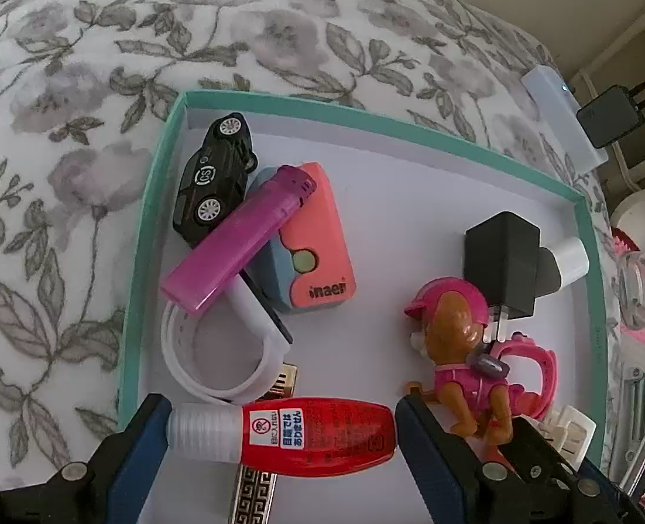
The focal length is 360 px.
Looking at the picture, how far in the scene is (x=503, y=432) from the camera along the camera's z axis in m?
0.134

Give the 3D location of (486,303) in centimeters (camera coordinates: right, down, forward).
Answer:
(8.6, 2.0, 17.4)

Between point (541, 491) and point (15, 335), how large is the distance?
22.5 centimetres

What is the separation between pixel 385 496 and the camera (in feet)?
0.508

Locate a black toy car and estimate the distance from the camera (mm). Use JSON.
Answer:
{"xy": [215, 177], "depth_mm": 146}

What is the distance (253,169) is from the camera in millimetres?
183

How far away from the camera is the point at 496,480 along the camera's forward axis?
0.064m

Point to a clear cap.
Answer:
(205, 432)

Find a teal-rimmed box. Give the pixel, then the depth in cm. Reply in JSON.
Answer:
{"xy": [142, 230], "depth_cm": 13.8}

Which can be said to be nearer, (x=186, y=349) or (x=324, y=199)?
(x=186, y=349)

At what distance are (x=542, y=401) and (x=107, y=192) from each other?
261mm

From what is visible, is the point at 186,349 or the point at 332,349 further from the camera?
the point at 332,349

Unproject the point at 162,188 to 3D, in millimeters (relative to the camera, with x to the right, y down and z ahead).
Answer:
(-75, -36, 156)

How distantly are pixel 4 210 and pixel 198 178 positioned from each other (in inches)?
4.98

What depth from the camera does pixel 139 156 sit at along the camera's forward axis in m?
0.176

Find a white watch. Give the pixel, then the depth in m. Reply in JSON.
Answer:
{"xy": [219, 354], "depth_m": 0.156}

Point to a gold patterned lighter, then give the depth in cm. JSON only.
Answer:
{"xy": [250, 499], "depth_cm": 12.2}

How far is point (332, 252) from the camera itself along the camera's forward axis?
0.162 m

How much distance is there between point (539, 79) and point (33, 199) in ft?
1.419

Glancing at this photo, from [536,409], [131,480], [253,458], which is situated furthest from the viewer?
[536,409]

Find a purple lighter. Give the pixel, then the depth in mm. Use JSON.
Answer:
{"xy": [236, 240], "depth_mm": 134}

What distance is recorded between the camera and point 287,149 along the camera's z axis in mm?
196

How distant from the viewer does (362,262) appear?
18.7 cm
